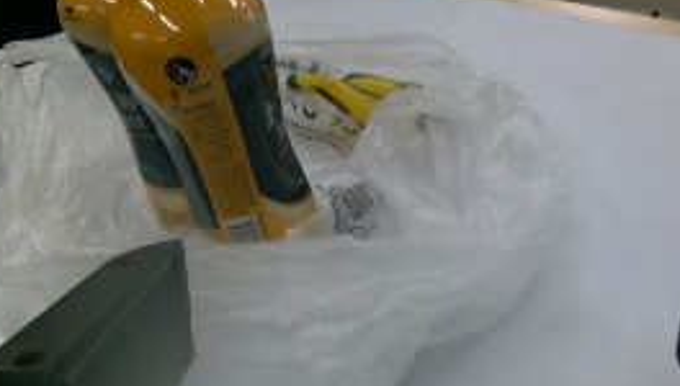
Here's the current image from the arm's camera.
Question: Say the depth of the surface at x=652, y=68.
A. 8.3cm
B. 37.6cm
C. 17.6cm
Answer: B.

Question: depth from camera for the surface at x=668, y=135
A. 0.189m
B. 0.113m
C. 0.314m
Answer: C.

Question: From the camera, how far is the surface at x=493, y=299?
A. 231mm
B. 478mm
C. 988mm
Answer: A.

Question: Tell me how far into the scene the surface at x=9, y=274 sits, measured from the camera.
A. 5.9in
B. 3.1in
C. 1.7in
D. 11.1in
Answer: D.

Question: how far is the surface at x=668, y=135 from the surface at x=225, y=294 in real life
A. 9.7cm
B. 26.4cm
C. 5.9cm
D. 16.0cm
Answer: B.

